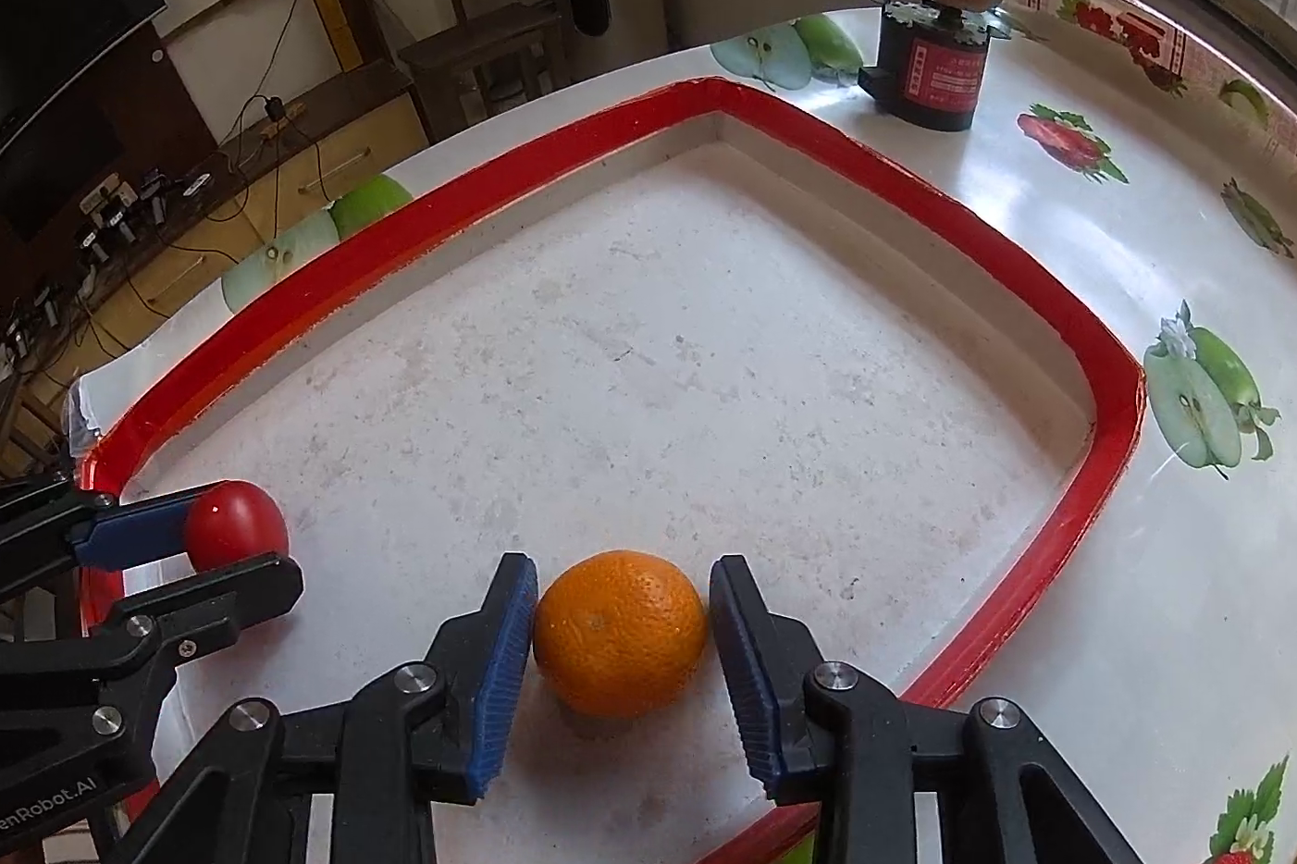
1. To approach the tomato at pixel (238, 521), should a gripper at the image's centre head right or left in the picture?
Left
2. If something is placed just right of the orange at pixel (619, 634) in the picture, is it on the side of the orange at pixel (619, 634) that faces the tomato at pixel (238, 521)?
No
